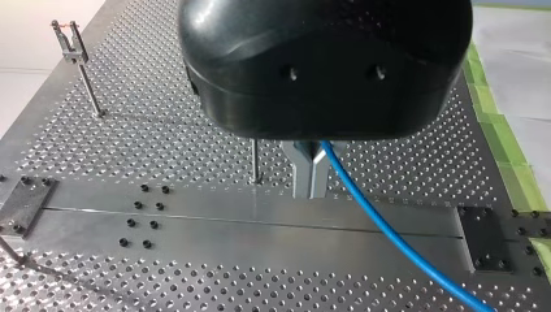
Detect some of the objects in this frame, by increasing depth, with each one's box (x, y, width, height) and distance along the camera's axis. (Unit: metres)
- thin metal post: [0, 237, 22, 27]; 0.458 m
- thin metal post: [251, 139, 10, 44]; 0.588 m
- thin metal post: [78, 64, 26, 53]; 0.671 m

